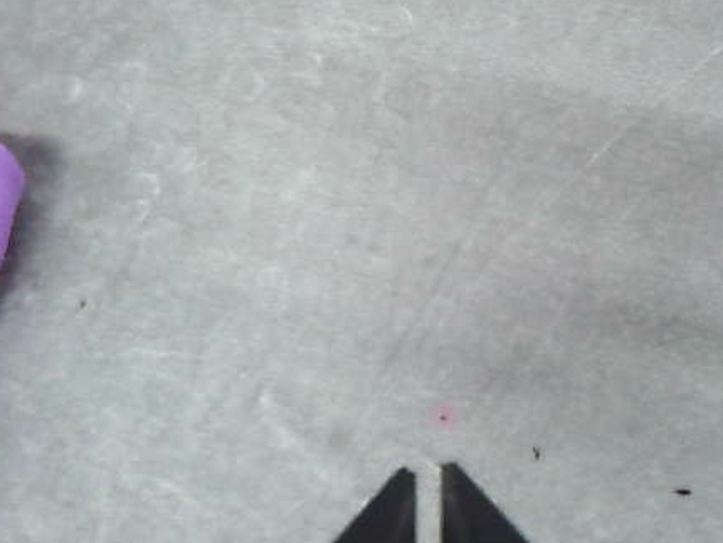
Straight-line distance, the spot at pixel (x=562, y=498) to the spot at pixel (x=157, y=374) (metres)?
0.166 metres
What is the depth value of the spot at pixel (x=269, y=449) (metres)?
0.294 metres
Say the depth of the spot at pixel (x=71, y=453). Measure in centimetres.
30.9 centimetres
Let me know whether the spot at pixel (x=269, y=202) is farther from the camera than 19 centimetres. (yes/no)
yes
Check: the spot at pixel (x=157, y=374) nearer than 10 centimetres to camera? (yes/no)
no
